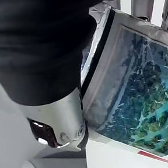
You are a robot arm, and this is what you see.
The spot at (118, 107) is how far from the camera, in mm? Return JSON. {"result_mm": 84}
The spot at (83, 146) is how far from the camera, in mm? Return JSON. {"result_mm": 92}
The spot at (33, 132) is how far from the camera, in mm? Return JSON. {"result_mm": 80}
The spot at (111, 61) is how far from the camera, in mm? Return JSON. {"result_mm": 81}
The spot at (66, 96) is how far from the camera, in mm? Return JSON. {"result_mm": 66}
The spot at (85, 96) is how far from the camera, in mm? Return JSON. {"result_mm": 85}
